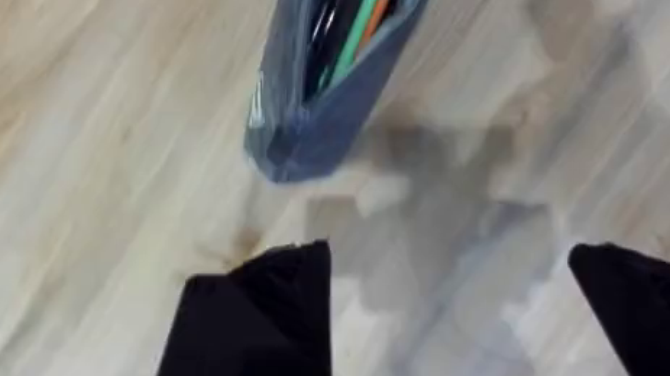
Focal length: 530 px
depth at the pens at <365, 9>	38.7 cm
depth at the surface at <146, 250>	44.1 cm
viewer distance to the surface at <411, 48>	42.7 cm
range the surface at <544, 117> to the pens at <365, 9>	16.3 cm
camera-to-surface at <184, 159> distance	44.0 cm
